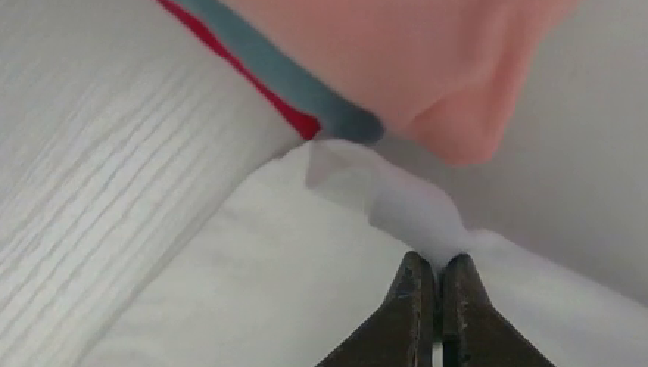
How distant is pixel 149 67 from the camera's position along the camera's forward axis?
23.5cm

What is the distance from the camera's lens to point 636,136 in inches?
10.00

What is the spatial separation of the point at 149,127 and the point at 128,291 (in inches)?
2.31

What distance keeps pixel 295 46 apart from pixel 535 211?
0.432 feet

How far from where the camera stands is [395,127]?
18.6cm

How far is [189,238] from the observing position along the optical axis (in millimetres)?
242

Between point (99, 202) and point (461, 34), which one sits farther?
point (99, 202)

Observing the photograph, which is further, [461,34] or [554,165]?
[554,165]

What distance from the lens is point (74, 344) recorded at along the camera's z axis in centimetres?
24.2

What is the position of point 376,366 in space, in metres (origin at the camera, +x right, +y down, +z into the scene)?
(0.007, 0.024, 0.082)

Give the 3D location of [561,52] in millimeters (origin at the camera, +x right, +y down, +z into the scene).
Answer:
(97, -54, 248)

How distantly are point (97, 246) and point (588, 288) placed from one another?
19.1 cm

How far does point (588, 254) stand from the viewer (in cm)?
25.7

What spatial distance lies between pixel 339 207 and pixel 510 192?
70 millimetres

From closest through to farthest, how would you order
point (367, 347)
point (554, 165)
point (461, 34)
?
point (367, 347) < point (461, 34) < point (554, 165)

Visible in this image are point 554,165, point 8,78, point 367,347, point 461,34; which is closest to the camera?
point 367,347

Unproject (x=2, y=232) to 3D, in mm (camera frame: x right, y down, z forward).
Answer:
(-106, 16, 236)

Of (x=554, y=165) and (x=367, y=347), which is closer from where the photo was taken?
(x=367, y=347)

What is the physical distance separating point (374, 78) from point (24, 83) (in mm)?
126

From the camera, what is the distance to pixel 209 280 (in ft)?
0.801

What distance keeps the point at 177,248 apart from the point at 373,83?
0.349 feet

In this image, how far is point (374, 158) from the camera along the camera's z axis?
9.22 inches

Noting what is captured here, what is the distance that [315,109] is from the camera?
230 millimetres
